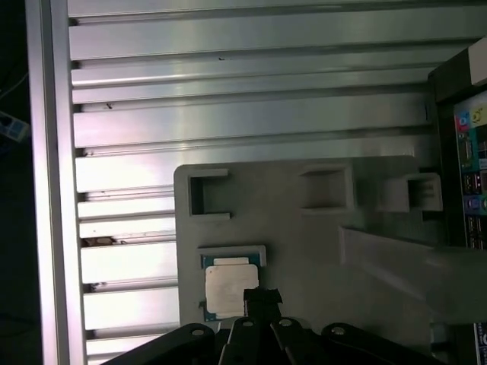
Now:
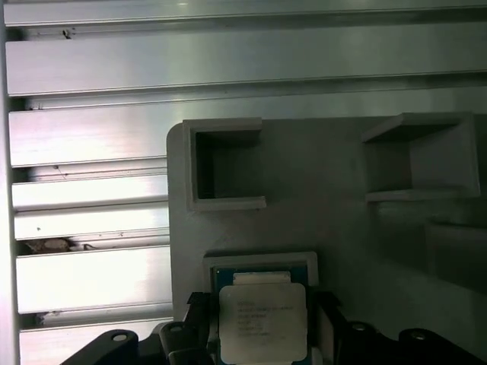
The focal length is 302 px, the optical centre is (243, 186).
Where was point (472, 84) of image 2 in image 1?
[374, 135]
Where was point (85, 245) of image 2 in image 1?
[121, 241]
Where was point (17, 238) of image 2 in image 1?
[81, 237]
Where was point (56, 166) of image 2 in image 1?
[103, 191]
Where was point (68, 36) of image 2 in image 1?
[110, 106]
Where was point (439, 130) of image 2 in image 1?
[336, 171]
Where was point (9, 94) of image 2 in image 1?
[75, 146]
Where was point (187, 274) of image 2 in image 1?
[186, 259]
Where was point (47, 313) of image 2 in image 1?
[98, 284]
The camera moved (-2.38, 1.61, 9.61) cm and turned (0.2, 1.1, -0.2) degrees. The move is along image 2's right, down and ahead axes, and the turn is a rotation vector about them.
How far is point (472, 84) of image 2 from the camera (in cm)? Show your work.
Same point in image 1: (374, 135)
Lens distortion: small
With the camera's turn undone = (374, 135) rotated by (-0.2, -1.1, 0.2) degrees = (367, 137)
Shift in x = 367 - 472 = -105 px
Pixels from centre = 367 - 243 = 124 px
Depth = (focal length * move right - pixels from centre * move ahead) / shift = (302 * (-2.38) - 124 * 9.61) / (-105) = (-718.76 - 1191.64) / (-105) = -1910.4 / (-105) = 18.2 cm
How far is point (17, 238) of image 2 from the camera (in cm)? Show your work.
Same point in image 1: (81, 237)
Lens distortion: small
With the camera's turn undone = (81, 237) rotated by (-0.2, -1.1, 0.2) degrees = (73, 238)
Shift in x = 73 - 17 = 56 px
Pixels from centre = 73 - 243 = -170 px
Depth = (focal length * move right - pixels from centre * move ahead) / shift = (302 * (-2.38) - (-170) * 9.61) / 56 = (-718.76 - (-1633.7)) / 56 = 914.94 / 56 = 16.3 cm
